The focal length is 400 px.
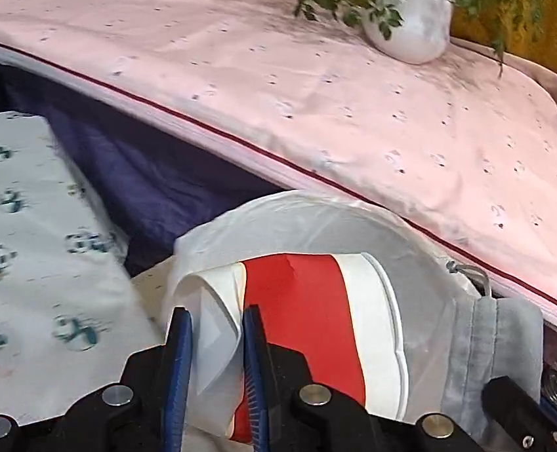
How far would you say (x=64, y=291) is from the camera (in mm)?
252

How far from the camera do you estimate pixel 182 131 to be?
39.1 centimetres

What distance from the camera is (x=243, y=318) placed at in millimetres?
122

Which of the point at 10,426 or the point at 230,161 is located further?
the point at 230,161

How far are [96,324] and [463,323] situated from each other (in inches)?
8.59

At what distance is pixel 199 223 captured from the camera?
72.6 centimetres

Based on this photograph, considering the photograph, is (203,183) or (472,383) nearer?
(472,383)

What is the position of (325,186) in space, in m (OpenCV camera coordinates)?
(0.044, -0.036, 0.372)

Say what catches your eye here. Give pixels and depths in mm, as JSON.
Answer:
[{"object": "panda-print bench", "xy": [4, 240], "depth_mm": 264}, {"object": "white-lined trash bin", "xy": [319, 214], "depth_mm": 366}, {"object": "grey cloth face mask", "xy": [493, 345], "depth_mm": 168}, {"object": "red-and-white paper cup", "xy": [306, 319], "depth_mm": 139}]

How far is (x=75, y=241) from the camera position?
0.285 m

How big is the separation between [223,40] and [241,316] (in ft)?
1.657

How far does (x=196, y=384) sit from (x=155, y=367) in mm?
35

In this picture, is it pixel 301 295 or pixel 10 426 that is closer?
pixel 10 426

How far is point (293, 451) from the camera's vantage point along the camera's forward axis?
6.8 centimetres

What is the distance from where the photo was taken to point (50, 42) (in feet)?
1.377

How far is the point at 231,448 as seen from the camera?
0.208m

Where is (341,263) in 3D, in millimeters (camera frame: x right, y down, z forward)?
(25, 15, 159)

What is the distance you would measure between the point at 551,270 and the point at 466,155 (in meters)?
0.181
